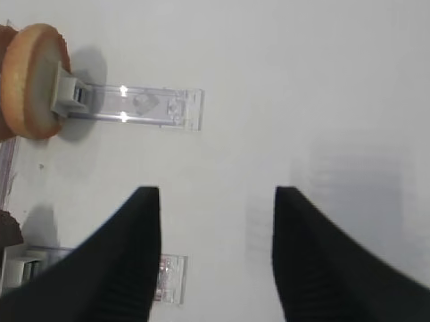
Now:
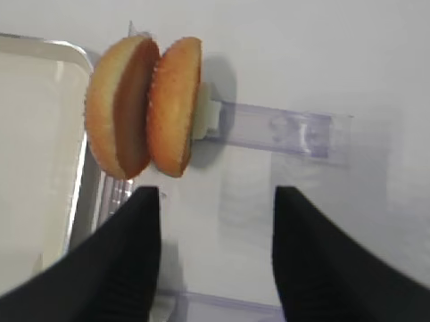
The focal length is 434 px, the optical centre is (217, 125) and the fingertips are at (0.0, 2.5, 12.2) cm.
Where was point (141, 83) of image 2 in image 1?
out of view
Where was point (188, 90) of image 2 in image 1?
[24, 59]
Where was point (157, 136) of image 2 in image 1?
[2, 99]
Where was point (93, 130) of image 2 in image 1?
out of view
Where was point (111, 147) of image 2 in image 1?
out of view
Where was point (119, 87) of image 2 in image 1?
out of view
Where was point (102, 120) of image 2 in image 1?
out of view
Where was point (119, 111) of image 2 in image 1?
out of view
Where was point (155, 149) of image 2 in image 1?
[3, 111]
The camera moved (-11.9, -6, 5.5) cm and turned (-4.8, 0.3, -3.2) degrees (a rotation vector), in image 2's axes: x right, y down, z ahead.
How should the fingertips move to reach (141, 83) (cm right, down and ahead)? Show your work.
Match in image 1: out of view, so can't triangulate
Depth by eye ≈ 27.7 cm
Right of the camera = (x - centre x) · depth / focal length = (141 - 217) · 27.7 / 434 = -4.9 cm
Down from the camera = (y - centre y) · depth / focal length = (83 - 125) · 27.7 / 434 = -2.7 cm
Offset = (right, down, depth) - fingertips = (-4.9, -2.7, 27.7) - (0.0, 2.5, 12.2) = (-4.9, -5.2, 15.5) cm
Between the fingers? no
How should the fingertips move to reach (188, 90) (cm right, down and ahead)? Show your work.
Match in image 1: (24, 59)
Lens distortion: small
Without the rotation = (24, 59) rotated by (4.8, -0.3, 3.2) degrees = (23, 10)
Shift in x = 23 - 188 = -165 px
Pixels from centre = 23 - 217 = -194 px
Depth = (focal length · move right - pixels from centre · move ahead) / shift = (434 · (-11.9) - (-194) · 5.5) / (-165) = (-5164.6 - (-1067)) / (-165) = -4097.6 / (-165) = 24.8 cm
Right of the camera = (x - centre x) · depth / focal length = (188 - 217) · 24.8 / 434 = -1.7 cm
Down from the camera = (y - centre y) · depth / focal length = (90 - 125) · 24.8 / 434 = -2.0 cm
Offset = (right, down, depth) - fingertips = (-1.7, -2.0, 24.8) - (0.0, 2.5, 12.2) = (-1.7, -4.5, 12.6) cm
Between the fingers? no
